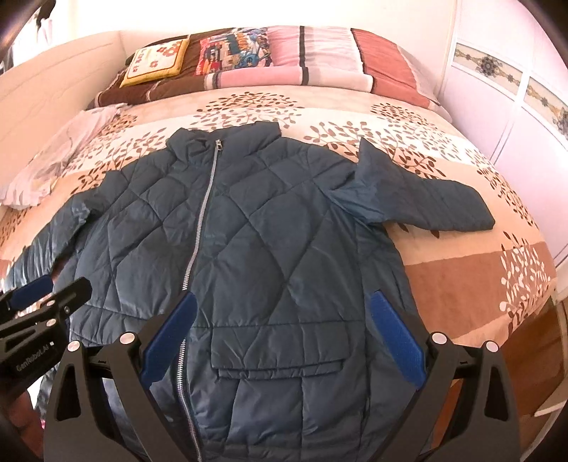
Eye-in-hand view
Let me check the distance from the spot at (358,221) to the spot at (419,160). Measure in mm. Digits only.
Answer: 351
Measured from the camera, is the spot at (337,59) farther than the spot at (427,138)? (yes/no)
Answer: Yes
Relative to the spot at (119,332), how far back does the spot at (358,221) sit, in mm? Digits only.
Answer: 127
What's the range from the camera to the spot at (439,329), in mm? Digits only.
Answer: 229
